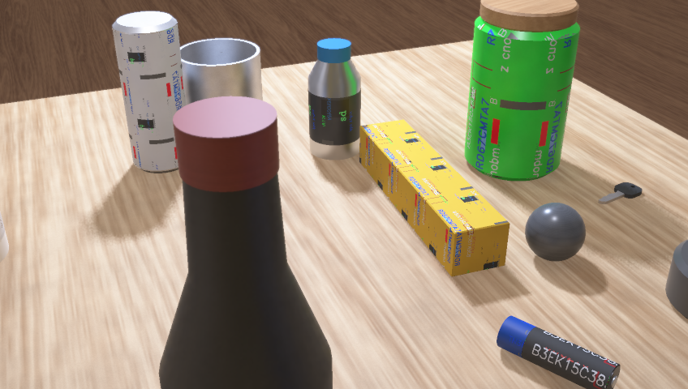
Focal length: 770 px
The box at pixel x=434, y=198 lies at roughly 0.571 m from the camera.
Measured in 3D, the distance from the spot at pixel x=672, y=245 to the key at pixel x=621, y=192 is 0.079 m.
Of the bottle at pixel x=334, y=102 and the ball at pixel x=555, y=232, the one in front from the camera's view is the ball.
